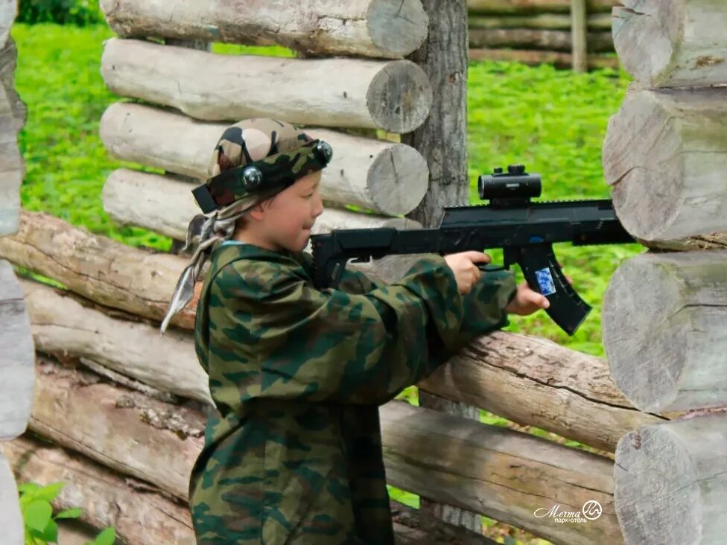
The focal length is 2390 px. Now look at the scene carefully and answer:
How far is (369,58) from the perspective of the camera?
8.92m

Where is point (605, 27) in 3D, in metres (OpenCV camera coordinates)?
(2.90, -2.94, 28.65)

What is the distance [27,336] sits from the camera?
6885mm

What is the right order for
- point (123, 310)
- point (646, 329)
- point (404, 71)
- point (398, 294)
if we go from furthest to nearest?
point (123, 310) → point (404, 71) → point (398, 294) → point (646, 329)

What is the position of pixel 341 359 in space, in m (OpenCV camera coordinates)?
(-0.06, 0.25, 6.85)

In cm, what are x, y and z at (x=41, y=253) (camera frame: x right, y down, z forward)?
(-171, -10, 1266)

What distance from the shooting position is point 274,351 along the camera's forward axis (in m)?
6.90

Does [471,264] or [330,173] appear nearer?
[471,264]

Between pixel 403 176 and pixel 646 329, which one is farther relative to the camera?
pixel 403 176

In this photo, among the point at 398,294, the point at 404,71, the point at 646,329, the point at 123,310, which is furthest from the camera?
the point at 123,310

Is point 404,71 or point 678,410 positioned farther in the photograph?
point 404,71

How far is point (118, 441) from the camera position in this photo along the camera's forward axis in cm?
1121

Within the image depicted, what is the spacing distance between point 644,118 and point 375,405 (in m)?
1.91

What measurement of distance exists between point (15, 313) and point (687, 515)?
85.1 inches

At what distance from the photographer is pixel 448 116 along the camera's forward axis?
9.09 meters

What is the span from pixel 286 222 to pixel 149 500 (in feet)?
13.7

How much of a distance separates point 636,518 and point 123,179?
7.04 metres

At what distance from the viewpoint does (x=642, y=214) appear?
572 cm

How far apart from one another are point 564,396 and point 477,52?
956 inches

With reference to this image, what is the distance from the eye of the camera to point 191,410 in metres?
11.2

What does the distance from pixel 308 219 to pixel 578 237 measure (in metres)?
0.82

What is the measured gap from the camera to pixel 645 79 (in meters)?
5.67

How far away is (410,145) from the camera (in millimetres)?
9179
